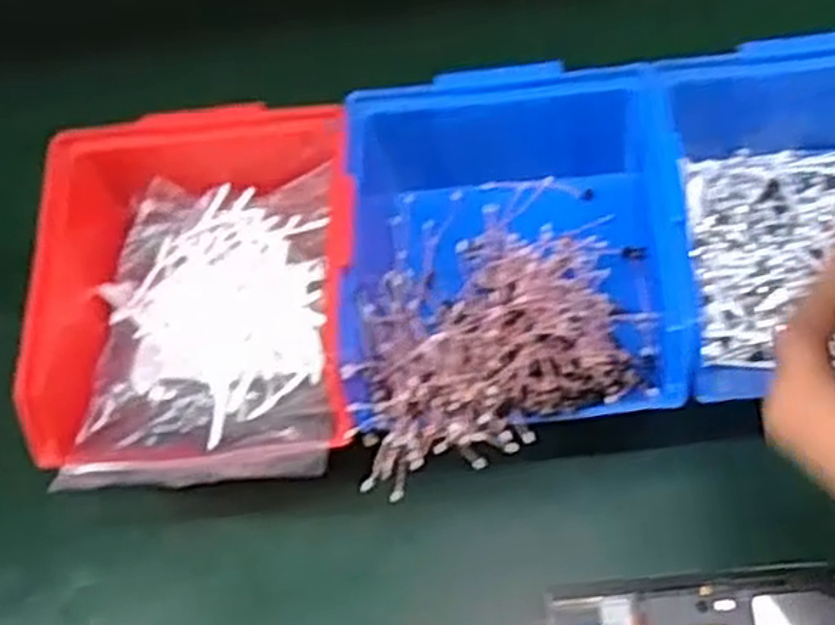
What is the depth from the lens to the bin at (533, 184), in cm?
38.9
